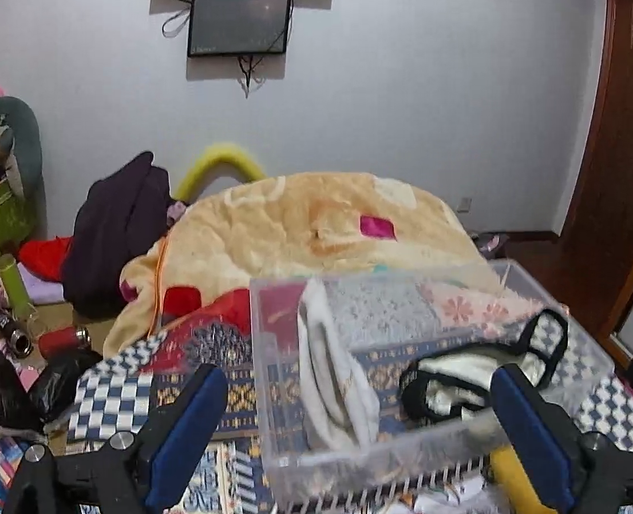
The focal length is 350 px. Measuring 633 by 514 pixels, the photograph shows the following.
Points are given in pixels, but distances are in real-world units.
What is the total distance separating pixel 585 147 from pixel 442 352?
232.9 cm

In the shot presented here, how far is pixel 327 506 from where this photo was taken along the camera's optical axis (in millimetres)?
189

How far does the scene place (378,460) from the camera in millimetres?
164

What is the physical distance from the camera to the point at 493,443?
7.89 inches

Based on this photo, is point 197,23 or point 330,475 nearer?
point 330,475

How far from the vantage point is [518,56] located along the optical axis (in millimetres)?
1449

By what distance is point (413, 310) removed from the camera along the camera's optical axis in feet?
1.05

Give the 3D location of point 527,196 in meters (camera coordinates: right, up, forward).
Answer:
(1.322, 0.402, 1.920)

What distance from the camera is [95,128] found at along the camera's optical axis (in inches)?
49.48

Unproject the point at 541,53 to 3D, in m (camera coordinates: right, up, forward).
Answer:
(1.223, 1.192, 1.447)

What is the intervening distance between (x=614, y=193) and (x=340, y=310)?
2.18 m

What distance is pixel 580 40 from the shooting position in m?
1.42

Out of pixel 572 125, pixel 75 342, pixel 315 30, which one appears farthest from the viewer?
pixel 572 125

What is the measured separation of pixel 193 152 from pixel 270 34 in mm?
596

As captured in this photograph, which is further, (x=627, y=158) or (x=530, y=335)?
(x=627, y=158)

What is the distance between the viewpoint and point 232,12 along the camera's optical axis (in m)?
1.11

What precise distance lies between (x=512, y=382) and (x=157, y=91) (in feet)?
5.17

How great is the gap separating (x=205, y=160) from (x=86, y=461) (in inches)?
59.76

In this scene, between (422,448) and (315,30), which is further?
(315,30)

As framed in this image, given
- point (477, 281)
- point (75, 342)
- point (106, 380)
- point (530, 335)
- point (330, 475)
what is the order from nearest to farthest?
point (330, 475) → point (530, 335) → point (106, 380) → point (477, 281) → point (75, 342)

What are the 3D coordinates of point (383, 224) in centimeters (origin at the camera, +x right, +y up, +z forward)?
(15.2, 7.4, 79.6)

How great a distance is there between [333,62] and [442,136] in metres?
0.67

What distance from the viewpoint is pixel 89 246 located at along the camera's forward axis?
683 millimetres
